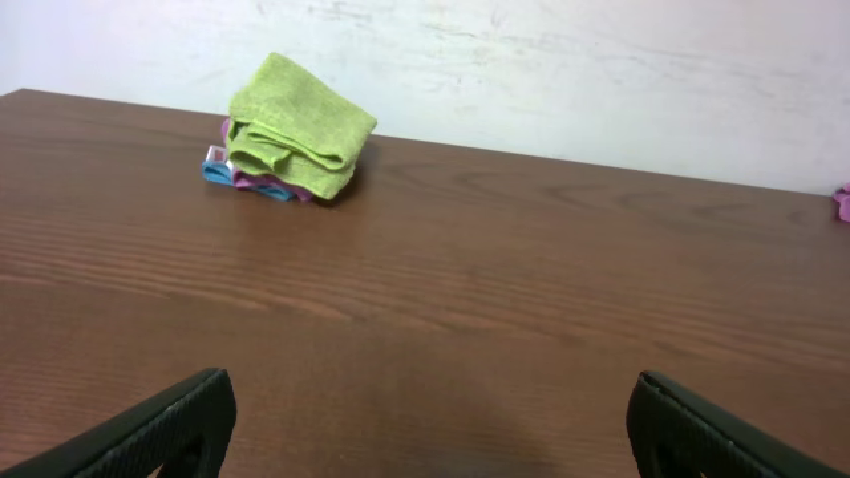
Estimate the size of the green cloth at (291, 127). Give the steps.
Real size: about 13.0 cm
Edges: (232, 98), (355, 159)
Size in the image = sqrt((355 - 232)^2 + (159 - 98)^2) = 137 px
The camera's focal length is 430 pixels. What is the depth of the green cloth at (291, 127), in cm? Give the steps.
Depth = focal length * real size / size in the image = 430 * 13.0 / 137 = 40.8 cm
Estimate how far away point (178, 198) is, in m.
0.428
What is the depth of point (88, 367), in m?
0.268
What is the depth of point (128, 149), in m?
0.495
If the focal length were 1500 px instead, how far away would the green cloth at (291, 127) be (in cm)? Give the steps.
Depth = focal length * real size / size in the image = 1500 * 13.0 / 137 = 142.3 cm
